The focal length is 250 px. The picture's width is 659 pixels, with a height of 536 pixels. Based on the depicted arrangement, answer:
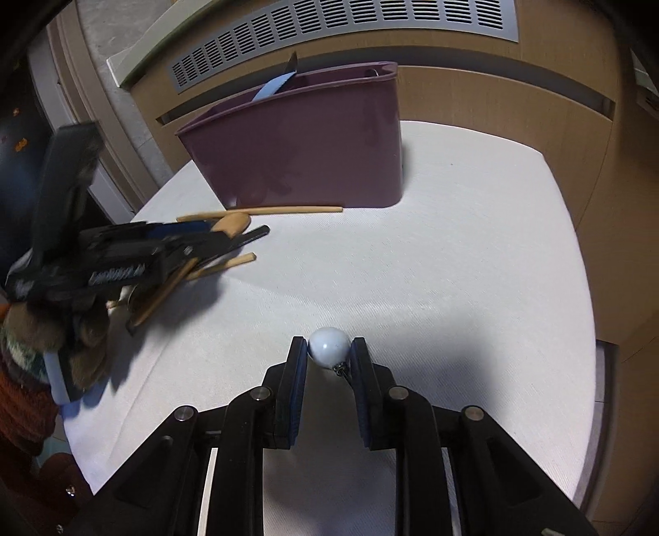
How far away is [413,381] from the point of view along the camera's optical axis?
11.6 centimetres

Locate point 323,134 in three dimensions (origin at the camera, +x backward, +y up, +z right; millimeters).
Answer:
(-151, 98, -3)

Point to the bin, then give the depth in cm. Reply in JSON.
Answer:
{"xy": [312, 139], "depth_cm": 15.7}

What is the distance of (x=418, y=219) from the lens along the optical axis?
179 mm

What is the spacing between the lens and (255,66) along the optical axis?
28.2cm

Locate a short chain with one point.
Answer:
(340, 370)

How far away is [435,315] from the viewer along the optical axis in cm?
13.4

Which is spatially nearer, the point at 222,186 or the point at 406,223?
the point at 406,223

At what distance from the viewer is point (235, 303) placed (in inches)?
6.82

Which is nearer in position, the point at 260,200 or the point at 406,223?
the point at 406,223

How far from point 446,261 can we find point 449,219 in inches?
1.65

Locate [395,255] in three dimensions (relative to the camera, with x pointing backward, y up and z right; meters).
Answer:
(-0.165, 0.016, 0.045)

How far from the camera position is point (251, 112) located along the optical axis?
0.143 meters

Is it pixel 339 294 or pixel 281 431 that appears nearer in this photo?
pixel 281 431

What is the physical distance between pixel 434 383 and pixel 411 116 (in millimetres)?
324

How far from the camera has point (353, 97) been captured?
0.123 m

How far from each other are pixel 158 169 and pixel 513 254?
78.7cm

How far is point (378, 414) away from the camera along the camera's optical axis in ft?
0.238

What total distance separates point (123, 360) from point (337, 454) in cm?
20.1
